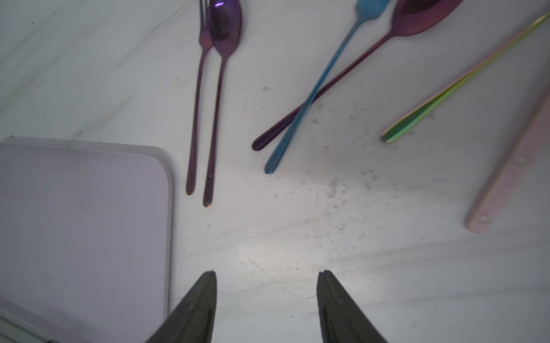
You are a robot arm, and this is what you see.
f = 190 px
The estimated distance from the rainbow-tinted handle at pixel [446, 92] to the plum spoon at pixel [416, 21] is 2.5 inches.
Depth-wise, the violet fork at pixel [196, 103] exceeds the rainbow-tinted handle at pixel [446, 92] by 2.6 inches.
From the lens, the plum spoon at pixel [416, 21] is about 6.4 inches away.
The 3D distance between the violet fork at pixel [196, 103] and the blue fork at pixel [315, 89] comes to 5.2 inches.
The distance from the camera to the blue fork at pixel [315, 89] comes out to 7.3 inches.
